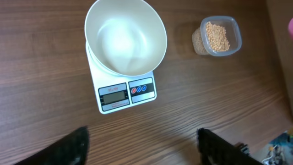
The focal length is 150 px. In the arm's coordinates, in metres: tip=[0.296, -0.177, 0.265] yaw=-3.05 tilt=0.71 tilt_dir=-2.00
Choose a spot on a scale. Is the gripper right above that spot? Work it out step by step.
Scale: at (127, 91)
Where the gripper would land: (100, 112)
Error right in the image ≈ 0.061 m
Error up in the image ≈ 0.051 m
Image right, in the arm's axes = (cos(yaw), sin(yaw)) = (cos(-3.05), sin(-3.05)) = (-0.996, -0.091)
Image up, in the arm's axes = (-sin(yaw), cos(yaw)) = (0.091, -0.996)
Move = error right * image right + error up * image up = 0.061 * (-0.996, -0.091) + 0.051 * (0.091, -0.996) = (-0.056, -0.056) m
Goal = tip + move = (0.296, -0.177) + (-0.056, -0.056) = (0.240, -0.233) m
Length of the move = sqrt((-0.056)^2 + (-0.056)^2) = 0.079 m
Lined up (within 0.02 m)? 0.079 >= 0.02, so no
